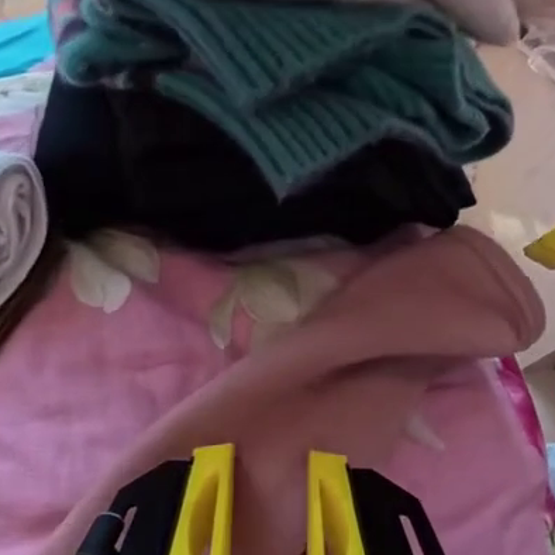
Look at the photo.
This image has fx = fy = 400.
Q: The surface at [78, 299] further away than the pink flowered quilt at pixel [58, 420]? (Y/N)
A: Y
Q: From where this photo was taken, how far away is the surface at [55, 452]?
A: 6.1 inches
Q: The pink flowered quilt at pixel [58, 420] and the surface at [117, 223]: distance?
A: 5.1 inches
Q: camera to the surface at [117, 223] distance pls
A: 9.8 inches
Q: What depth would a depth sensor at the camera report for the surface at [392, 97]?
A: 8.2 inches
Q: Estimate how far from the lens the surface at [150, 123] is.
A: 7.4 inches
Q: I want to know how far the surface at [186, 124] is from the camera.
A: 7.4 inches
Q: The surface at [11, 248] closer than 16 inches to the lens? (Y/N)
A: Y
